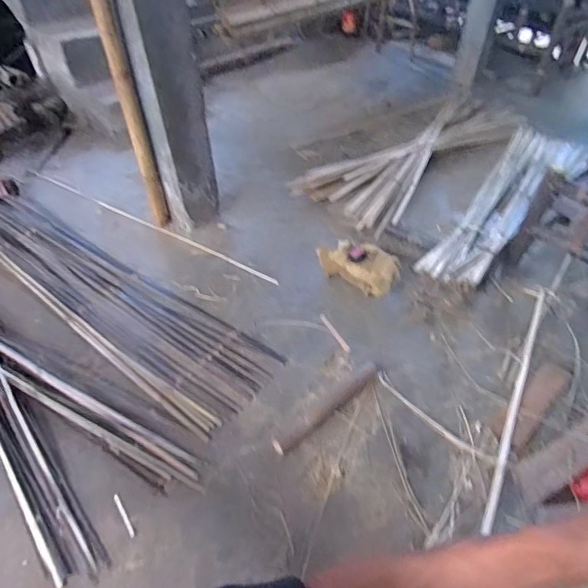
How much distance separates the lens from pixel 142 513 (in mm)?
1214

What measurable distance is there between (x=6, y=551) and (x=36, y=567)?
9.8 centimetres

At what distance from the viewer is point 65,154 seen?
8.458 ft

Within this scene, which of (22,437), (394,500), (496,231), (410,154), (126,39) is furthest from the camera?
(410,154)

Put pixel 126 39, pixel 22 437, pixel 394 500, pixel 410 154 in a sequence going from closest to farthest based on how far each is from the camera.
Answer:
pixel 394 500, pixel 22 437, pixel 126 39, pixel 410 154

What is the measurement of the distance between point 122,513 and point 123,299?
2.914 feet

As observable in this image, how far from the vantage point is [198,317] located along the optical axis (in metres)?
1.76

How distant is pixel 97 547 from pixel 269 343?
844mm

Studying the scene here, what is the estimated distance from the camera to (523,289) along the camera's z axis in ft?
5.88

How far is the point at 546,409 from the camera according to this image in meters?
1.39

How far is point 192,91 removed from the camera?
174.5 centimetres

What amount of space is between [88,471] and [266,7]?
8.195 feet

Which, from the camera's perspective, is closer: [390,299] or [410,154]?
[390,299]

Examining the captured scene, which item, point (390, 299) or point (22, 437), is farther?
point (390, 299)

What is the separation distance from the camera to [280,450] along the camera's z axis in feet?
4.35

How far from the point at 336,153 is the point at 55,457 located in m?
2.15

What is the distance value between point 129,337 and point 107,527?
70.9cm

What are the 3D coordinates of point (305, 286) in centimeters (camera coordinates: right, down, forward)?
(6.2, -2.8, 188.9)

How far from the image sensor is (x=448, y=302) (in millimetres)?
1703

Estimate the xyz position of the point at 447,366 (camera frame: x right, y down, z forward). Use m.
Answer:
(0.596, 0.283, 1.530)

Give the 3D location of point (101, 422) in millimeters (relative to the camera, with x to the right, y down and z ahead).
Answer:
(-635, 437, 1433)

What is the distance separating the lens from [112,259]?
6.498ft

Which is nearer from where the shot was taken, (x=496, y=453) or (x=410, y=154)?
(x=496, y=453)
